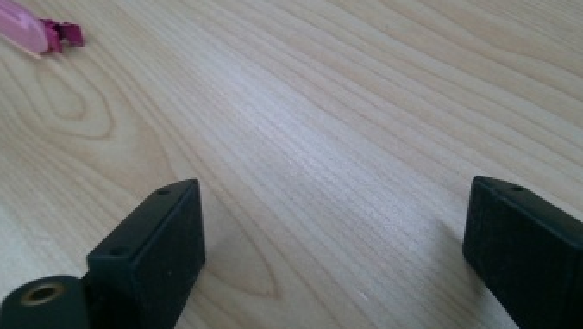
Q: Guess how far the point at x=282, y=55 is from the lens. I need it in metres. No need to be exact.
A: ~0.14 m
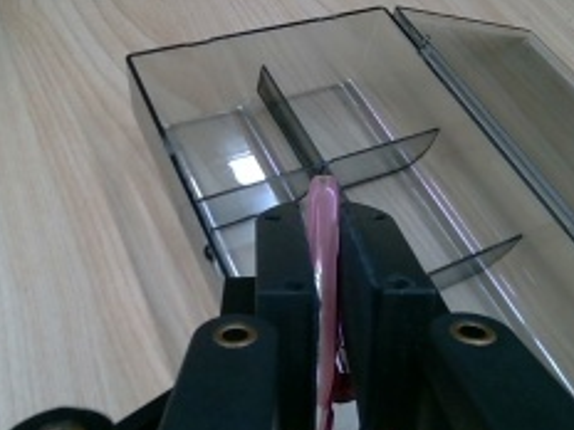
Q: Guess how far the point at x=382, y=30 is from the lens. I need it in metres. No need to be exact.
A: ~0.25 m
